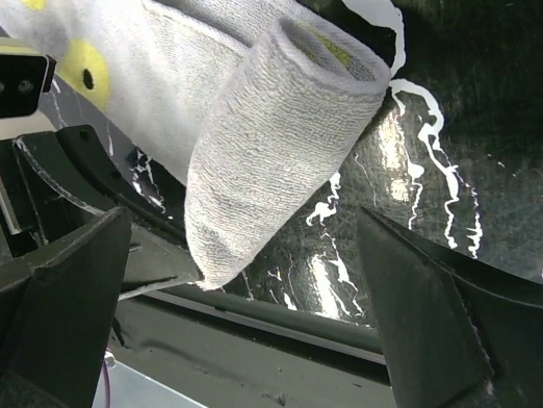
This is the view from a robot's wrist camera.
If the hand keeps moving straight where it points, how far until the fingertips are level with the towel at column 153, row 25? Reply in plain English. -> Moving straight along its axis, the tool tip reaches the level of the towel at column 153, row 25 after 0.12m.
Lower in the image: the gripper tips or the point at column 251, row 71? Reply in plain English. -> In the image, the gripper tips appear lower than the point at column 251, row 71.
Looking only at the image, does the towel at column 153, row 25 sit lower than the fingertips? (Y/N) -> N.
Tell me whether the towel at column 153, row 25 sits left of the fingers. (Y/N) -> Y.
